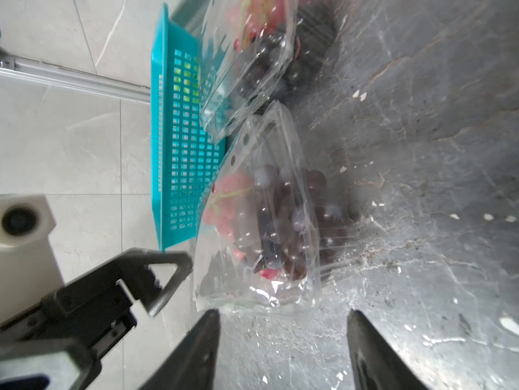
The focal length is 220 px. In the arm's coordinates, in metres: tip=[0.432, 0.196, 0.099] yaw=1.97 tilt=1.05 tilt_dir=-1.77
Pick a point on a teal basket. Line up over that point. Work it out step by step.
Teal basket: at (186, 159)
Going straight down, the gripper lands at: (395, 283)
Offset right in the image: about -0.289 m
Offset up in the image: about 0.115 m
Image right, in the arm's axes = (cos(yaw), sin(yaw)) = (cos(1.97), sin(1.97)) = (-0.389, 0.921)
Image up, in the arm's axes = (-sin(yaw), cos(yaw)) = (-0.921, -0.389)
Move = offset right * image right + offset up * image up = -0.289 * (-0.389, 0.921) + 0.115 * (-0.921, -0.389) = (0.007, -0.311) m
Goal = tip + move = (0.432, 0.196) + (0.007, -0.311) = (0.439, -0.115) m
Length of the move = sqrt(0.007^2 + (-0.311)^2) = 0.311 m
Lined up before the move (within 0.02 m)? 0.311 >= 0.02, so no
